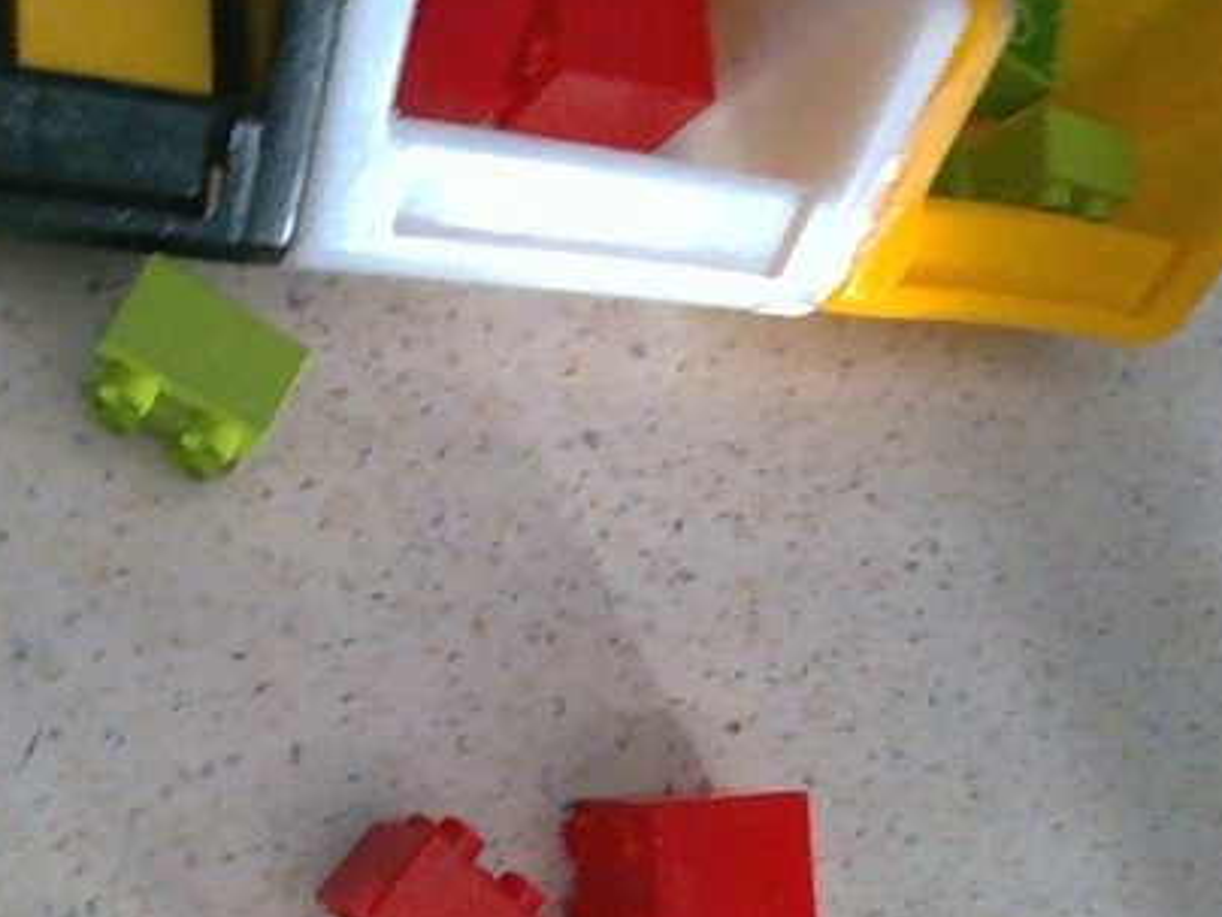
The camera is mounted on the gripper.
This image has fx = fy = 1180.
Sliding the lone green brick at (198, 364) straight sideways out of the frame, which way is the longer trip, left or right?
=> right
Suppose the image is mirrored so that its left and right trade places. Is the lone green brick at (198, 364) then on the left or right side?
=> right
